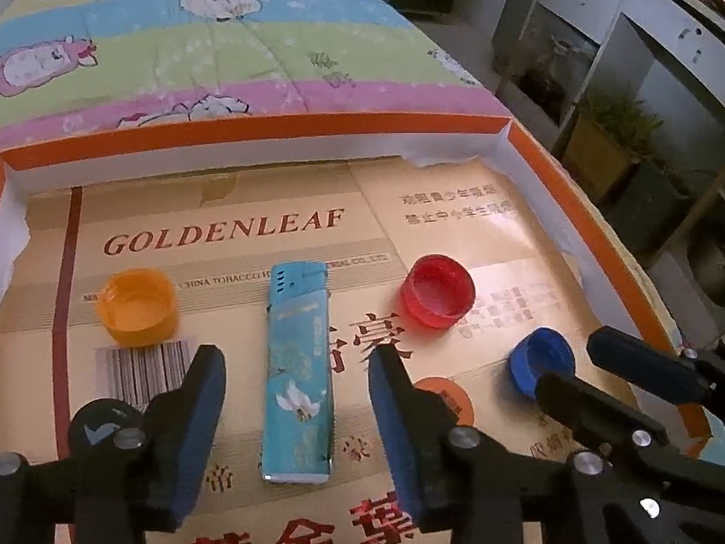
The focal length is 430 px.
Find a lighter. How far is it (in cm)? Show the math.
Location: (298, 372)
Edge pixels: (267, 371), (330, 374)
Apparent span = √((330 - 267)² + (374 - 371)²) = 63 px
Physical span ≈ 2.1 cm
Distance from the camera = focal length × physical span / apparent span = 430 × 2.1 / 63 = 14.3 cm
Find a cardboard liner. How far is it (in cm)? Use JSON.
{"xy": [507, 275], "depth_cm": 19.6}
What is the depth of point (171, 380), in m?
0.141
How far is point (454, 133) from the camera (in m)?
0.241
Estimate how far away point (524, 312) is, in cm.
18.2
